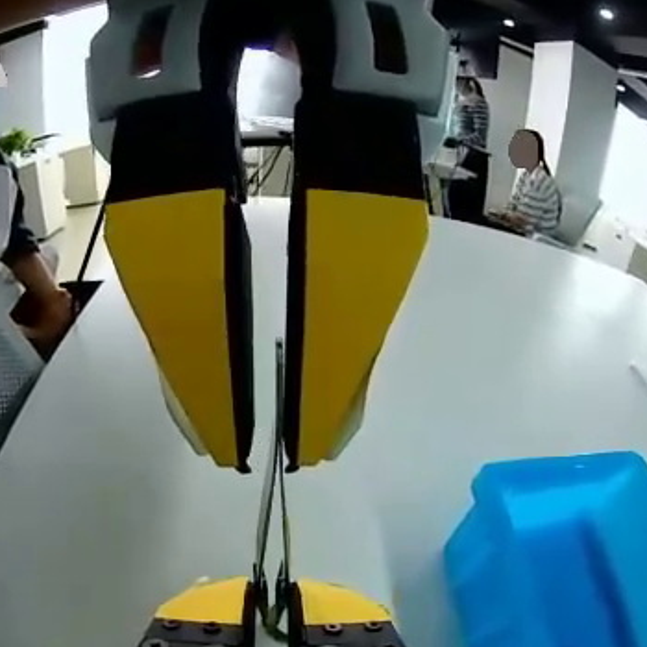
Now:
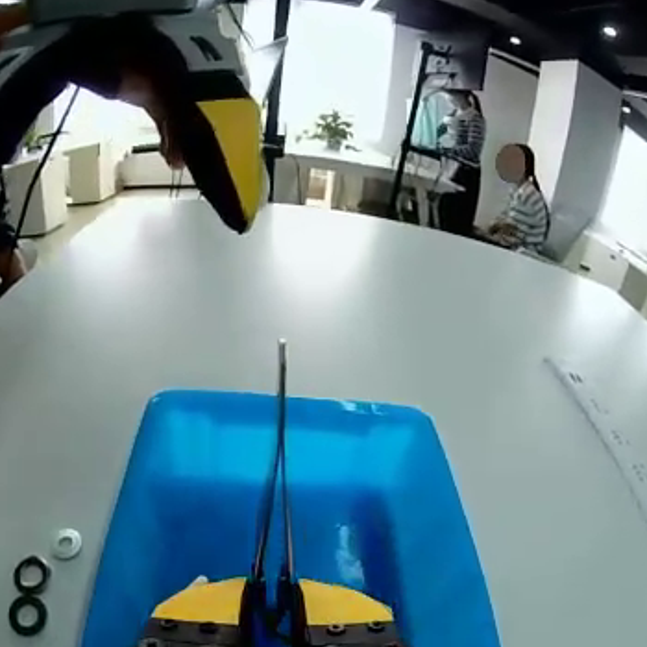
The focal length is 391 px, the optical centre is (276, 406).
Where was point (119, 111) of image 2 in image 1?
hidden
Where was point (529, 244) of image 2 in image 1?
[543, 230]
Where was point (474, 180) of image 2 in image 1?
[482, 165]
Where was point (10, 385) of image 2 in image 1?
[160, 444]
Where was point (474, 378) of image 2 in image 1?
[598, 396]
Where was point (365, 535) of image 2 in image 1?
[592, 561]
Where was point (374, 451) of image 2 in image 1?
[602, 489]
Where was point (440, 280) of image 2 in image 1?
[527, 288]
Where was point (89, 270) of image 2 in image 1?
hidden
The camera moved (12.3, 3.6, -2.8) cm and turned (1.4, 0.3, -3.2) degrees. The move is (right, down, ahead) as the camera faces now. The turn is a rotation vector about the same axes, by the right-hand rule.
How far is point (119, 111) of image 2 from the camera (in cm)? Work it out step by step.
Match in image 1: hidden, so can't triangulate
Depth by eye ≈ 307.2 cm
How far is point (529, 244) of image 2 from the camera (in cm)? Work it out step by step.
Match in image 1: (543, 230)
Lens distortion: too large to triangulate
Depth by eye ≈ 162.0 cm
